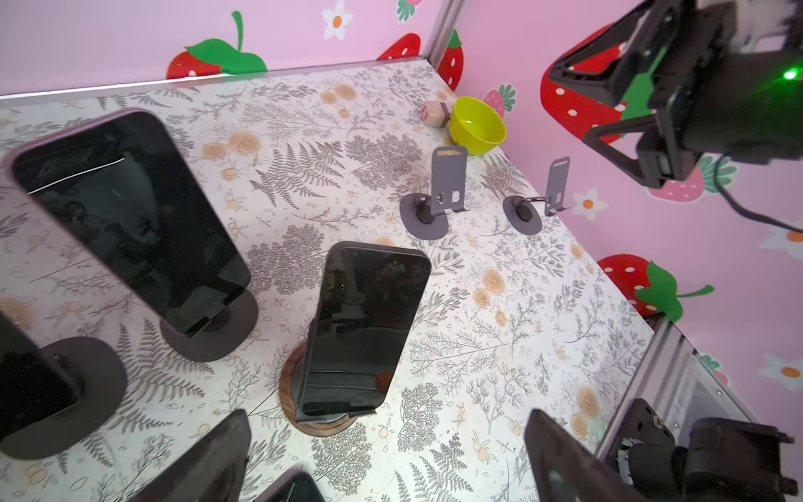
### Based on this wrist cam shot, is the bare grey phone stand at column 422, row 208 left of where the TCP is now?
no

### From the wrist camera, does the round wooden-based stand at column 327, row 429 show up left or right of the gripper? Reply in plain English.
In the photo, the round wooden-based stand at column 327, row 429 is found to the left of the gripper.

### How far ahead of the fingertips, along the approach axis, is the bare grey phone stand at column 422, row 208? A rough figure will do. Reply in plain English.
Along the gripper's pointing direction, the bare grey phone stand at column 422, row 208 lies ahead of the fingertips by 37 centimeters.

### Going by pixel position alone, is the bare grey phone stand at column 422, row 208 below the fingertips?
No.

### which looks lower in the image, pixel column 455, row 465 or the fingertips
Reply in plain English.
In the image, pixel column 455, row 465 appears lower than the fingertips.

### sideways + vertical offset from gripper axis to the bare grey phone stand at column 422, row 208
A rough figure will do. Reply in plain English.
The alignment correction needed for the bare grey phone stand at column 422, row 208 in the gripper's frame is 6 centimeters to the right and 4 centimeters down.

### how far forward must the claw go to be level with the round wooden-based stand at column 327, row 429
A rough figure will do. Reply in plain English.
Projected onto the approach axis, the distance from the fingertips to the round wooden-based stand at column 327, row 429 comes to 12 centimeters.

